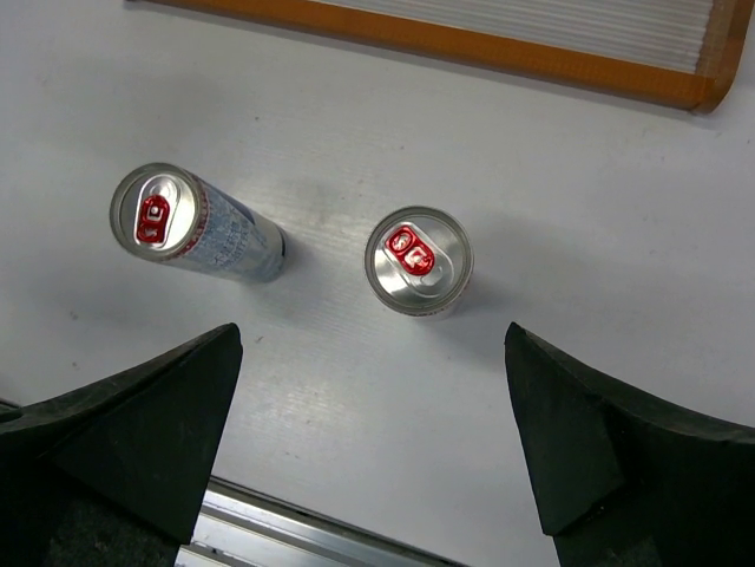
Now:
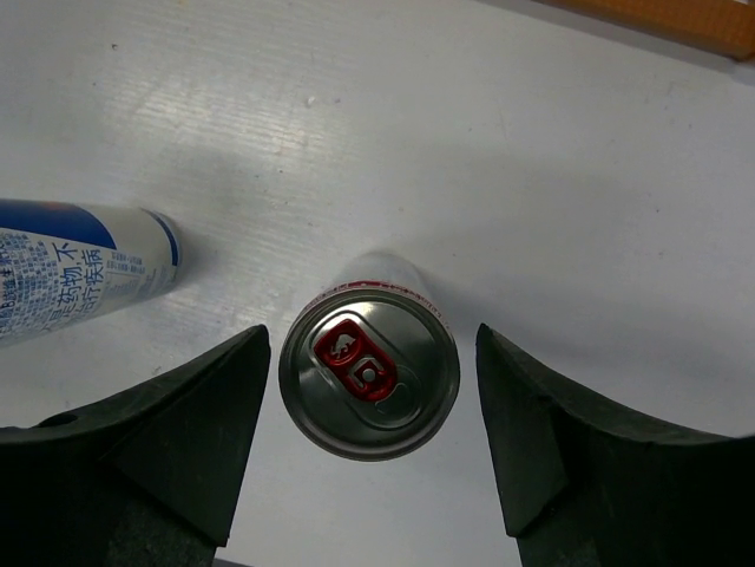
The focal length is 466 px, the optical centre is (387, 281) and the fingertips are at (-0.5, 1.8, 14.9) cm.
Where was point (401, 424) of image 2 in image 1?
[437, 291]
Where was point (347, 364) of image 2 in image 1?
[404, 252]
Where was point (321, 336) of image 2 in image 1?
[389, 236]
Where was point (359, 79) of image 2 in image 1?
[417, 133]
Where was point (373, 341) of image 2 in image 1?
[420, 239]
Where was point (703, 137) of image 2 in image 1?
[674, 165]
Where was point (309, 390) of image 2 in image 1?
[381, 272]
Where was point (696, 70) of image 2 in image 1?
[662, 119]
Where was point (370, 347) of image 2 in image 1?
[419, 242]
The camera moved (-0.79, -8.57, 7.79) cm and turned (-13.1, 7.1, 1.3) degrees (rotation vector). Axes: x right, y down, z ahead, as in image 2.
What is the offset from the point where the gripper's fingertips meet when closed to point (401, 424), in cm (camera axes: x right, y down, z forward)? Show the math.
Same point in image 1: (437, 291)
Lens distortion: small
With the camera's turn undone = (437, 291) rotated by (13.1, -7.1, -1.3) degrees = (378, 183)
Disparity in y = 183 − 424 = -241 px
Pixels from centre = 183 − 281 = -98 px
Depth = (focal length × move down − pixels from centre × move ahead) ÷ disparity = (466 × (-8.57) − (-98) × 7.79) ÷ (-241) = (-3993.62 − (-763.42)) ÷ (-241) = -3230.2 ÷ (-241) = 13.4 cm
Right of the camera = (x − centre x) × depth ÷ focal length = (401 − 387) × 13.4 ÷ 466 = 0.4 cm
Down from the camera = (y − centre y) × depth ÷ focal length = (424 − 281) × 13.4 ÷ 466 = 4.1 cm
Offset = (right, down, depth) − fingertips = (0.4, 4.1, 13.4) − (-0.5, 1.8, 14.9) = (0.9, 2.3, -1.5) cm
Would the fingertips close on that exact spot? maybe
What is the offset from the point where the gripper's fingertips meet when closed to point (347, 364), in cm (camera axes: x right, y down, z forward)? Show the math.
Same point in image 1: (404, 252)
Lens distortion: small
With the camera's turn undone = (404, 252) rotated by (13.1, -7.1, -1.3) degrees = (343, 141)
Disparity in y = 141 − 364 = -223 px
Pixels from centre = 141 − 281 = -140 px
Depth = (focal length × move down − pixels from centre × move ahead) ÷ disparity = (466 × (-8.57) − (-140) × 7.79) ÷ (-223) = (-3993.62 − (-1090.6)) ÷ (-223) = -2903.02 ÷ (-223) = 13.0 cm
Right of the camera = (x − centre x) × depth ÷ focal length = (347 − 387) × 13.0 ÷ 466 = -1.1 cm
Down from the camera = (y − centre y) × depth ÷ focal length = (364 − 281) × 13.0 ÷ 466 = 2.3 cm
Offset = (right, down, depth) − fingertips = (-1.1, 2.3, 13.0) − (-0.5, 1.8, 14.9) = (-0.6, 0.5, -1.9) cm
Would the fingertips close on that exact spot? maybe
